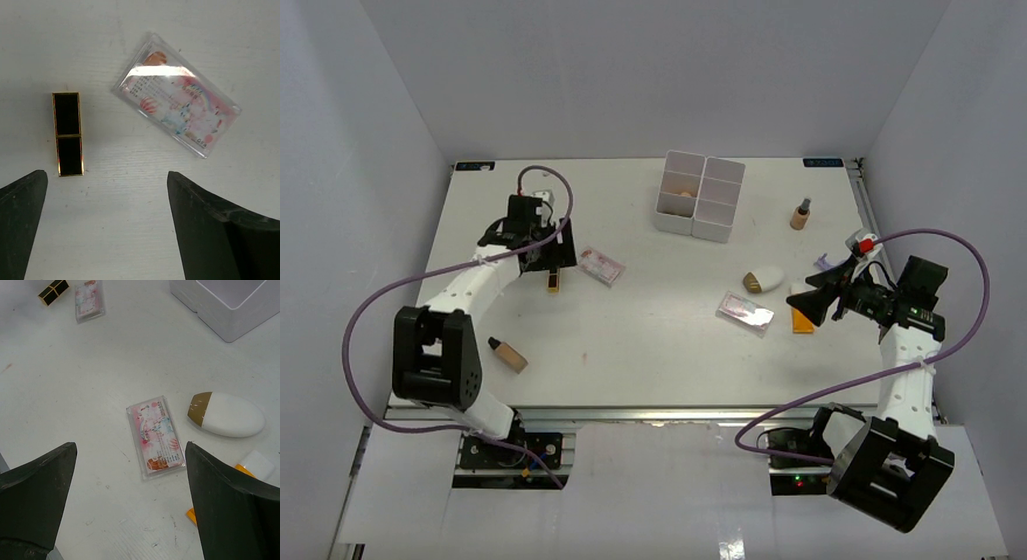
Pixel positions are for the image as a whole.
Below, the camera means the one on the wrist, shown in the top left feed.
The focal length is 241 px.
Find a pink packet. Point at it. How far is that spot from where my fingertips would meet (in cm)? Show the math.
Where the fingertips would meet: pixel (105, 176), depth ≈ 14.9 cm
Pink packet: pixel (177, 113), depth ≈ 22.7 cm
Forward = object depth − fingertip depth = 22.7 − 14.9 = 7.8 cm
Right of the fingertips ≈ 6.5 cm
Down from the fingertips ≈ -5.0 cm
Total distance = √(forward² + right² + down²) = √(7.8² + 6.5² + (-5.0)²) = 11.3 cm
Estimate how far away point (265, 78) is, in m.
0.247
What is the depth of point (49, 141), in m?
0.229
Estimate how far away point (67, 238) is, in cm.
25.5
